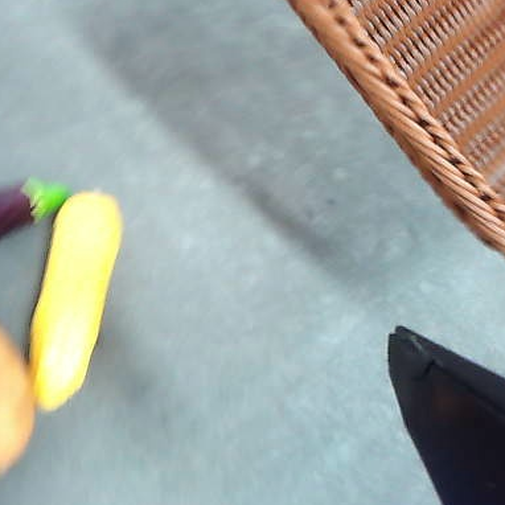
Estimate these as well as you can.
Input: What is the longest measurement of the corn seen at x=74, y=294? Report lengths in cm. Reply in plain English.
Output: Judging from the image, the corn seen at x=74, y=294 is about 14.0 centimetres long.
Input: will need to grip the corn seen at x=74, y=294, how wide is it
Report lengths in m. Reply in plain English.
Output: Width-wise, the corn seen at x=74, y=294 comes in at 0.040 metres.
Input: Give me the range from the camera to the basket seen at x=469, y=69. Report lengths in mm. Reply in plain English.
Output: From where the picture was taken, the basket seen at x=469, y=69 is about 361 millimetres away.
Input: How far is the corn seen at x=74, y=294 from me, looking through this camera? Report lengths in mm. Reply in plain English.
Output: The estimated depth of the corn seen at x=74, y=294 from the camera is 351 millimetres.
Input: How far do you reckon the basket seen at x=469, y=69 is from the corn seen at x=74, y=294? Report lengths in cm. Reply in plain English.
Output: distance from the basket seen at x=469, y=69 to the corn seen at x=74, y=294 is roughly 27.1 centimetres
